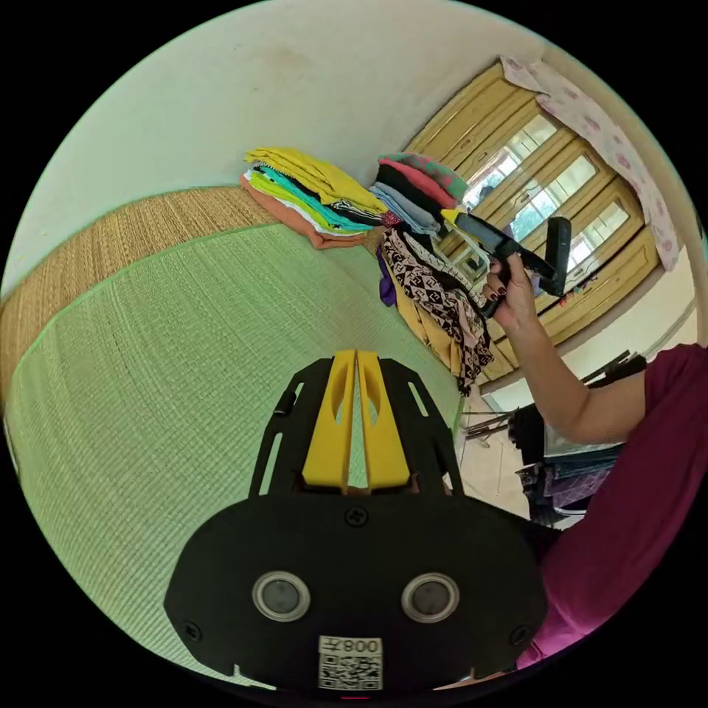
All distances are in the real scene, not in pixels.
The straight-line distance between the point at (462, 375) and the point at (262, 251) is 716 millimeters.
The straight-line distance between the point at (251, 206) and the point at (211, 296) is 464 millimeters.
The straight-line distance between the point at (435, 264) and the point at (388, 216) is 300 millimeters.
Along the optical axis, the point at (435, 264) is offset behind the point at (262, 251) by 244 millimeters.
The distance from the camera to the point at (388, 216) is 762 millimeters.
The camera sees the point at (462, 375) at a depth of 634 millimeters.
